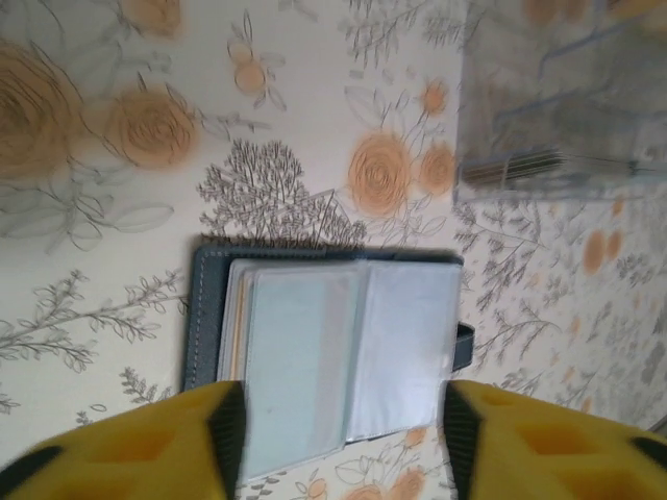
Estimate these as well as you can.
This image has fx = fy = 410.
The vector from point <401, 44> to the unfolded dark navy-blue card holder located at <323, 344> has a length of 14.8 cm.
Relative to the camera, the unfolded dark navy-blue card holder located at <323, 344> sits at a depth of 18.4 cm.
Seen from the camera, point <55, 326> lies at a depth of 13.3 cm.
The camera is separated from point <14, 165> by 12.0 cm.
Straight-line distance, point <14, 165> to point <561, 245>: 34.0 cm.
